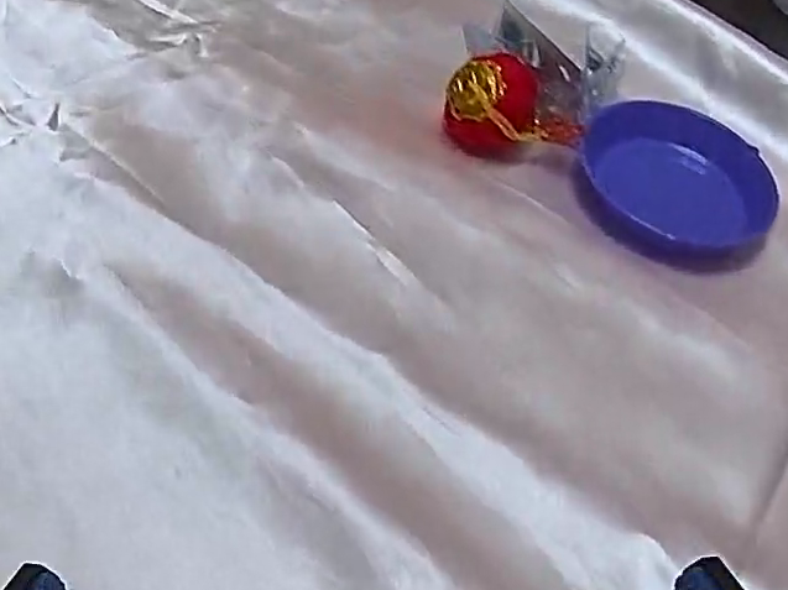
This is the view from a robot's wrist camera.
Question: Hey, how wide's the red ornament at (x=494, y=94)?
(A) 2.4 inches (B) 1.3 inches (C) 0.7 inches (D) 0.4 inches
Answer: (B) 1.3 inches

